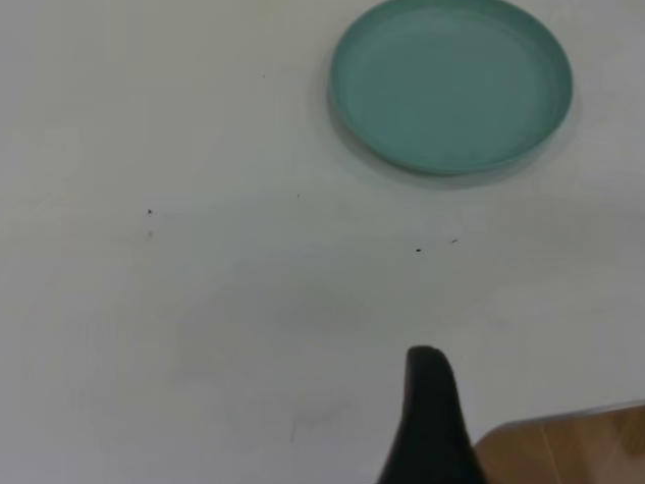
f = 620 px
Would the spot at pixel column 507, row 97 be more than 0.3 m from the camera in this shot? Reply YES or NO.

YES

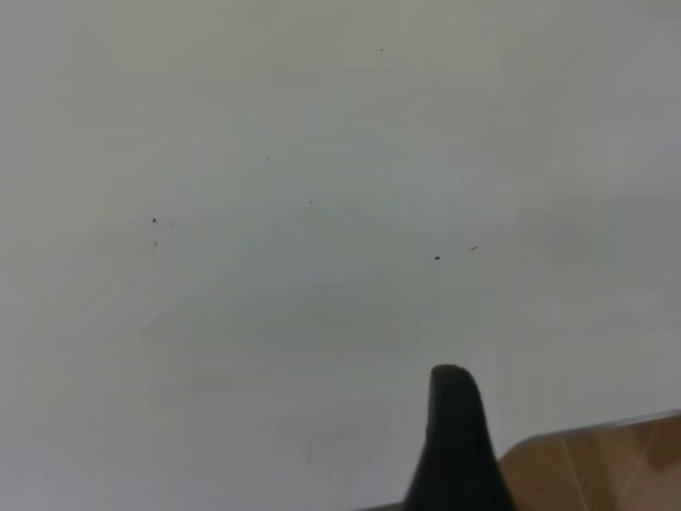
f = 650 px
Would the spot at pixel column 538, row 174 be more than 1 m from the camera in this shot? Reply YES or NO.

NO

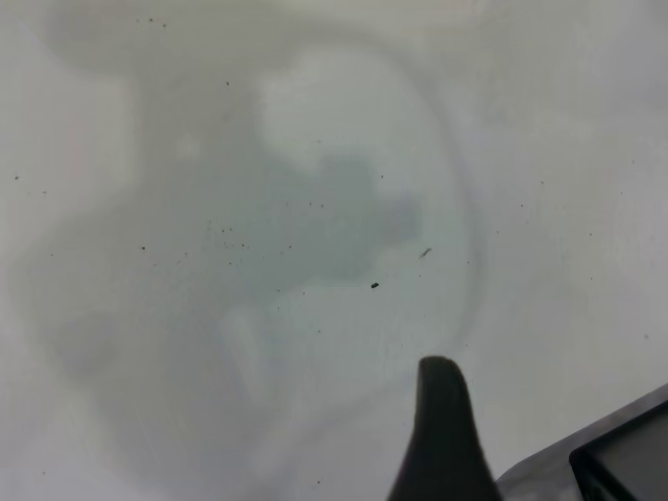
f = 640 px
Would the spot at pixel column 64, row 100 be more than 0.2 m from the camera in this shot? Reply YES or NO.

YES

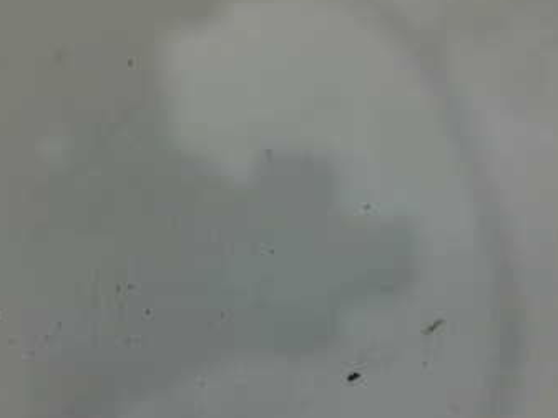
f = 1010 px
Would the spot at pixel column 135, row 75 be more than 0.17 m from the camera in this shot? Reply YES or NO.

YES

